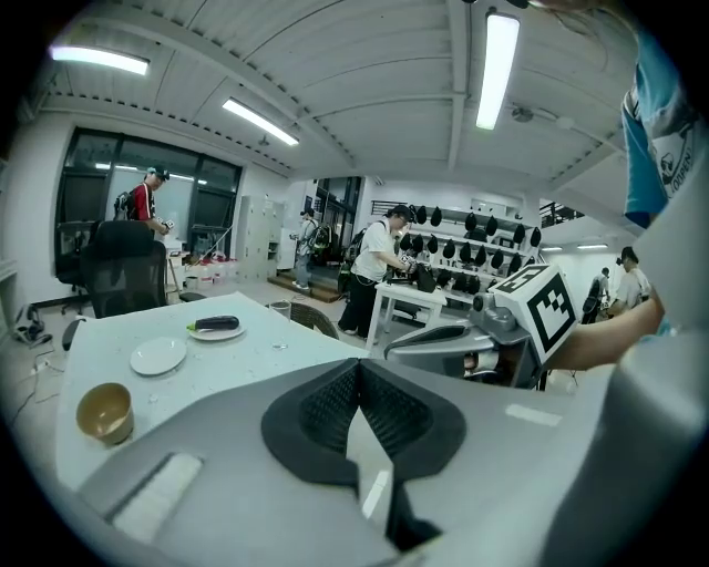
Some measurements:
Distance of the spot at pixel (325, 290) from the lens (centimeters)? It's 326.1 centimeters away.
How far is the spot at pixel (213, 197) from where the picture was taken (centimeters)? Approximately 259.9 centimeters.
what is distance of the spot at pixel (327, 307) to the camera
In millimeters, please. 2794 millimeters from the camera.
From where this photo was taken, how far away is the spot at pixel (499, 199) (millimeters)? Estimated at 4801 millimeters.
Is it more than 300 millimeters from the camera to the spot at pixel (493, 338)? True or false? false
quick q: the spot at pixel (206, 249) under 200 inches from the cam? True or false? true
